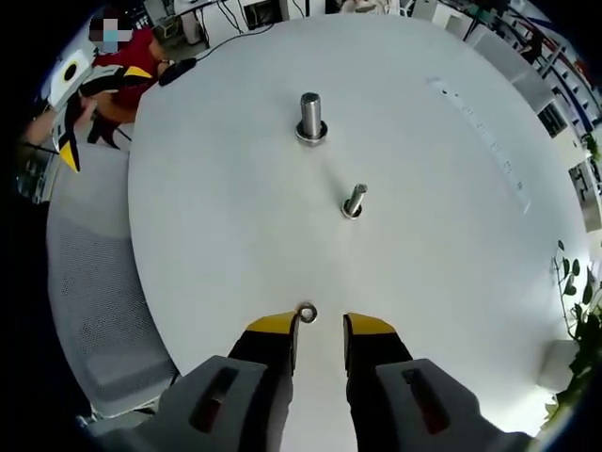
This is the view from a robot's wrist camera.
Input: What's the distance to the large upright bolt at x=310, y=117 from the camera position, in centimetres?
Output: 17.8 cm
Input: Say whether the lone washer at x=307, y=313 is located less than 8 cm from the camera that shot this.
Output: No
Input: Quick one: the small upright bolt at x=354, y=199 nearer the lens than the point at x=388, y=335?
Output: No
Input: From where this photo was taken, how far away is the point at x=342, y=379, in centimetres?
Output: 16.3 cm
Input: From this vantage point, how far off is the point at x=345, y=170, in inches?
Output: 8.3 in
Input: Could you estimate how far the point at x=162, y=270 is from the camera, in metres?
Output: 0.197 m
